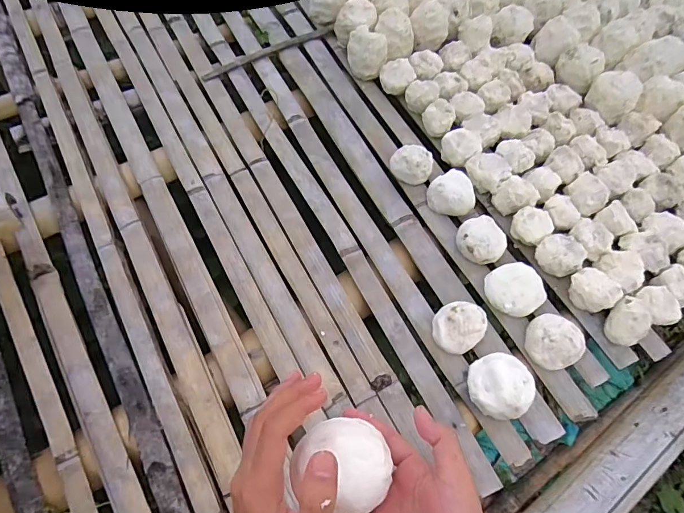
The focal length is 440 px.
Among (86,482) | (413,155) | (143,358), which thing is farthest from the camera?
(413,155)

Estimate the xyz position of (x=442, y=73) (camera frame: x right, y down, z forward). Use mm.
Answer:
(205, -371, 888)

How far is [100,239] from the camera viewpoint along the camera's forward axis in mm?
737

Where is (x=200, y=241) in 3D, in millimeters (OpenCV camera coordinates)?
(-240, -25, 747)

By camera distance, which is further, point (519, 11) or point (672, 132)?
point (519, 11)

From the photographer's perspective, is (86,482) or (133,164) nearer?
(86,482)

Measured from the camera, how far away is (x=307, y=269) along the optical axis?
0.73 m

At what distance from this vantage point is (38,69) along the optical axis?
0.91m

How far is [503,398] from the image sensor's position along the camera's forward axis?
604 mm

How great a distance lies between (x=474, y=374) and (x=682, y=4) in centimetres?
98.8

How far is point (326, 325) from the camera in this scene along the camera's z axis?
2.256ft

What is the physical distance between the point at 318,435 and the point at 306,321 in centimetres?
34.5

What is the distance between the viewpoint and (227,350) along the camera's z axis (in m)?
0.67

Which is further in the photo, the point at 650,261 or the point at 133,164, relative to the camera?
the point at 133,164

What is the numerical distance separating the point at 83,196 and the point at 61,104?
0.782 ft

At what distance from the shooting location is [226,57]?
942mm

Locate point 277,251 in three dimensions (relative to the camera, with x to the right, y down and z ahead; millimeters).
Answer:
(-109, -8, 743)

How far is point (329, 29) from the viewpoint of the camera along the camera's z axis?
976 mm

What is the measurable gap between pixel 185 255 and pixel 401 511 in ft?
1.76

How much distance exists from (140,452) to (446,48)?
93.4cm

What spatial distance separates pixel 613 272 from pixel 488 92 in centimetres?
41.6

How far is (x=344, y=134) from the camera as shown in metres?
0.85

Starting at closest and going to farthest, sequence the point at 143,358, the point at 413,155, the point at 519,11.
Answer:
the point at 143,358 < the point at 413,155 < the point at 519,11
